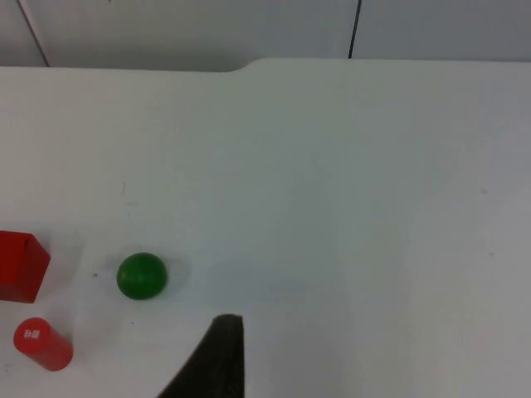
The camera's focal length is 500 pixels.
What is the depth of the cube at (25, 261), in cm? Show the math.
True size ≈ 6.5 cm
Opposite edges: (25, 233), (25, 302)
Size in the image = 302 − 233 = 69 px
Depth = focal length × true size ÷ size in the image = 500 × 6.5 ÷ 69 = 47.1 cm
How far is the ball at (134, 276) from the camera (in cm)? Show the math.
True size ≈ 4.7 cm
Opposite edges: (115, 276), (168, 276)
Size in the image = 168 − 115 = 53 px
Depth = focal length × true size ÷ size in the image = 500 × 4.7 ÷ 53 = 44.3 cm
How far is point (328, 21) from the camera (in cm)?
62.7
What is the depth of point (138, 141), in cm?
59.1
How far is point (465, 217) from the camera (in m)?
0.537
